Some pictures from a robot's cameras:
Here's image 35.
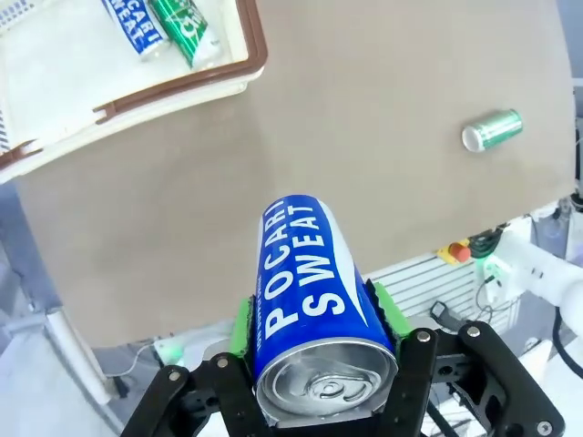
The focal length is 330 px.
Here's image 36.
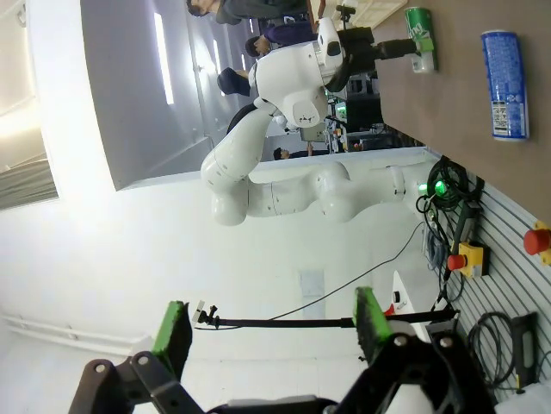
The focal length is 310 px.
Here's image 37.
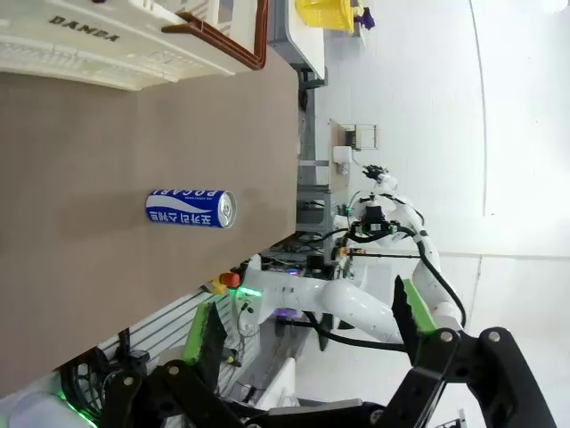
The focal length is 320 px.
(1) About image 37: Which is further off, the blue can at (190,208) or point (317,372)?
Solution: point (317,372)
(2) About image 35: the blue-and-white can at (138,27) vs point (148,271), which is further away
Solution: point (148,271)
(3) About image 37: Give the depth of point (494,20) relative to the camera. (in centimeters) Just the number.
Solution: 343.6
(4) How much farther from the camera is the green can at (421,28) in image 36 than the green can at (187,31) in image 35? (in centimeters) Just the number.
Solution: 12.2
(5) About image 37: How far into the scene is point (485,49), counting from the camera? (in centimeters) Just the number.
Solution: 360.5
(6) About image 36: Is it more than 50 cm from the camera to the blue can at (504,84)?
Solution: no
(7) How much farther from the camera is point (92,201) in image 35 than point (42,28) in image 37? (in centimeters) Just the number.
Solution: 27.8
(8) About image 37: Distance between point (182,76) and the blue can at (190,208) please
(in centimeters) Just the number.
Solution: 17.7
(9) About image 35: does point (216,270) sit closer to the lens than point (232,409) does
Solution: no
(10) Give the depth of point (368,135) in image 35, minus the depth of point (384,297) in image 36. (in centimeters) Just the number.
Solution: -174.5
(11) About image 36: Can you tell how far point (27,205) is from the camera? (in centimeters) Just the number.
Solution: 206.0
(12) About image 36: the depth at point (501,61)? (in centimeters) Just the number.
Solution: 25.8
